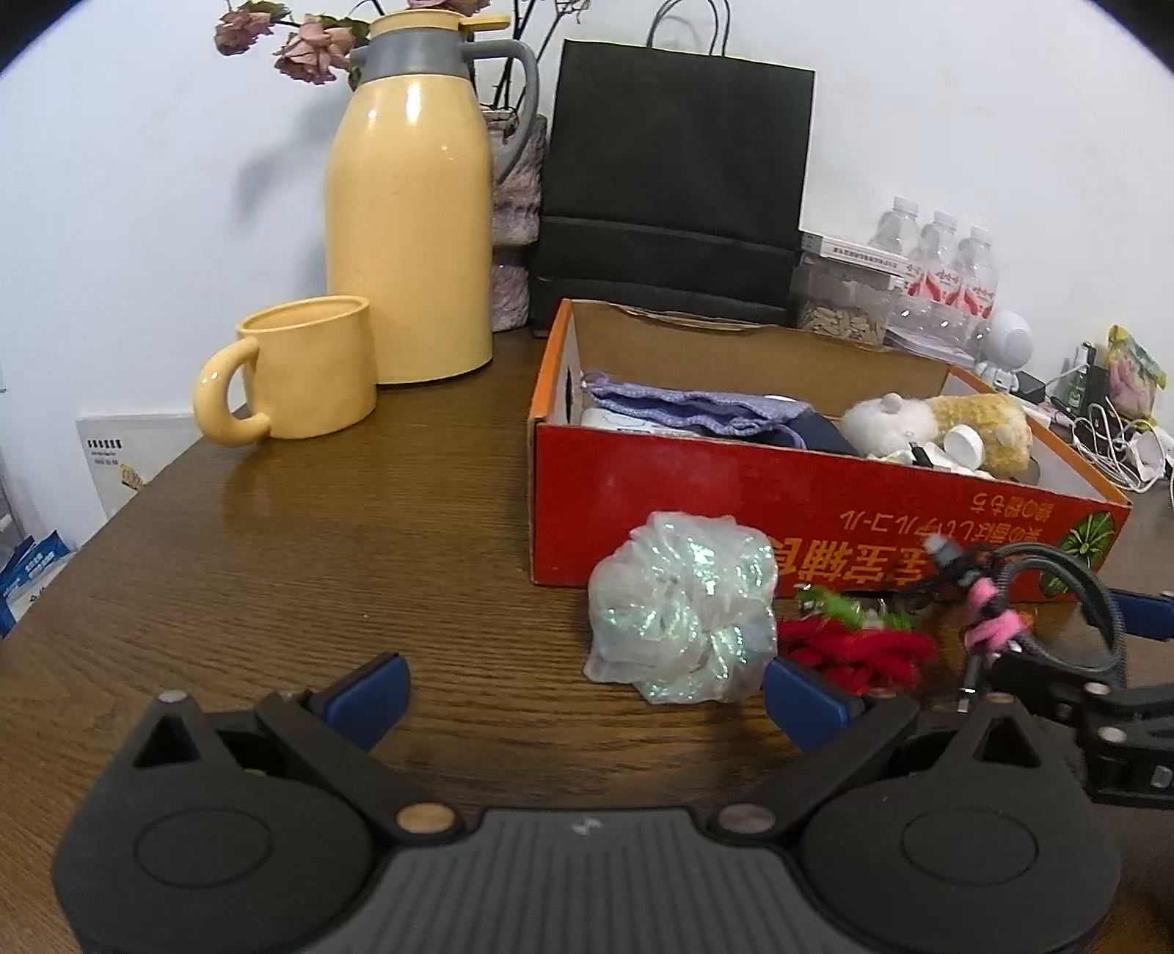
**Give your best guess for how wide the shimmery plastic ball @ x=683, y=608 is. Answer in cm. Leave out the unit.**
5.7

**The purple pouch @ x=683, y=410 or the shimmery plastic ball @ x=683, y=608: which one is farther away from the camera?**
purple pouch

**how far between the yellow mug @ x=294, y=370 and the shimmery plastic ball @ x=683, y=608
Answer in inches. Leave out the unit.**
10.9

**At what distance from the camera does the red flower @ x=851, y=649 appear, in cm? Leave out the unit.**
15.1

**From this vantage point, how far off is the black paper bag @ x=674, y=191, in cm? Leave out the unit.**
44.9

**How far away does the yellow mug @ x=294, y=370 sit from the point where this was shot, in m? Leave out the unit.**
0.291

